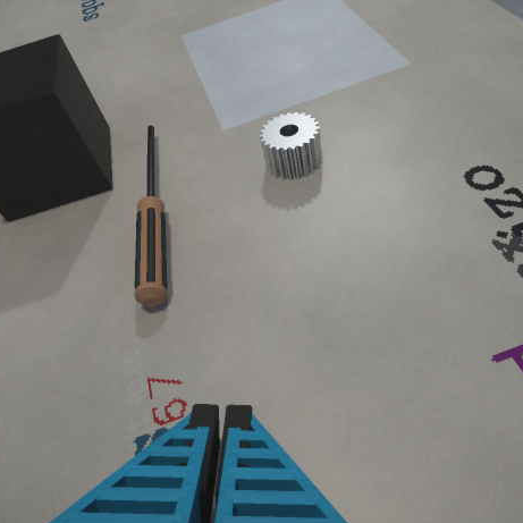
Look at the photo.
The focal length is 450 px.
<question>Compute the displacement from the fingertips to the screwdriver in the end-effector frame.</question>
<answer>32 mm left, 27 mm up, 67 mm forward</answer>
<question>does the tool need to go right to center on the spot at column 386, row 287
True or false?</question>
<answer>true</answer>
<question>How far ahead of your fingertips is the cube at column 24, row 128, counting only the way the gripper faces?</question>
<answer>approx. 92 mm</answer>
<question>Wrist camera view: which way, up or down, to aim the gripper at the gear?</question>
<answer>up</answer>
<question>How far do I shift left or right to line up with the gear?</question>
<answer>21 mm right</answer>
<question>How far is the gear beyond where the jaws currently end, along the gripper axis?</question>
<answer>approx. 91 mm</answer>
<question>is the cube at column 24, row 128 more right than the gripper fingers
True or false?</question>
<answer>false</answer>
